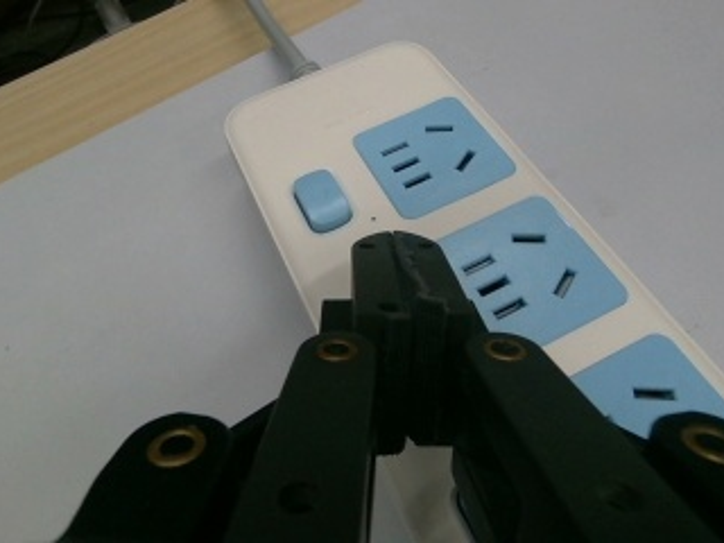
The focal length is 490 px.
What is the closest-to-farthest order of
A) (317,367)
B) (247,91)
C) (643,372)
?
(317,367) < (643,372) < (247,91)

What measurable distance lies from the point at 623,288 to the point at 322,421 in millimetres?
83

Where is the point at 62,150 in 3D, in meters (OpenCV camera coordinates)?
(-0.139, -0.056, 0.225)

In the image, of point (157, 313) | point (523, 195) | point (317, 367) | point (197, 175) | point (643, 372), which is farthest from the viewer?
point (197, 175)

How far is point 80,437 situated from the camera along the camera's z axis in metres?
0.136

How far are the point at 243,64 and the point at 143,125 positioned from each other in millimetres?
50

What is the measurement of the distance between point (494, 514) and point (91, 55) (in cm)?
29.7

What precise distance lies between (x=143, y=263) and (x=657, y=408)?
0.151m

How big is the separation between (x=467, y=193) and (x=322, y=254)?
4.1 cm

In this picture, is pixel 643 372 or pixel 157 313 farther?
pixel 157 313

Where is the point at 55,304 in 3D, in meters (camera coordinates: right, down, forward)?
(-0.101, 0.011, 0.160)

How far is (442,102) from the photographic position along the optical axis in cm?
14.5

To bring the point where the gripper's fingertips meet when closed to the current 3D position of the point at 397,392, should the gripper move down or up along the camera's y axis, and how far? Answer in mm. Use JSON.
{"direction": "down", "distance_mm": 17}

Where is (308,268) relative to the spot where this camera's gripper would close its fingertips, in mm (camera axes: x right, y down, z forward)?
(-22, -3, 11)

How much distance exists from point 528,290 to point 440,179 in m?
0.038

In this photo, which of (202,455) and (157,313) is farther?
(157,313)

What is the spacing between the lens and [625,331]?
10.6 cm

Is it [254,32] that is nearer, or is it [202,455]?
[202,455]

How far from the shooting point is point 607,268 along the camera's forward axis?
0.373 feet

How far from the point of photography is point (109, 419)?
0.453 ft

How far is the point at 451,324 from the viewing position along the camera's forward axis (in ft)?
0.256

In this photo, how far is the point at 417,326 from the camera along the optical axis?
7.8 centimetres

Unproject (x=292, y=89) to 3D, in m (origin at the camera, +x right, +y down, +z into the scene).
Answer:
(-0.022, -0.058, 0.155)

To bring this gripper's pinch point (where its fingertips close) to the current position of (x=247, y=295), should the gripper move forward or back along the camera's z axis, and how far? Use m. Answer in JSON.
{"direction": "forward", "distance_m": 0.042}

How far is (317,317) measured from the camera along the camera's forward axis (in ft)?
0.327

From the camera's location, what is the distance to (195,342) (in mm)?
147

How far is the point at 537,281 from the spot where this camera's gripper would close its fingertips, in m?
0.032
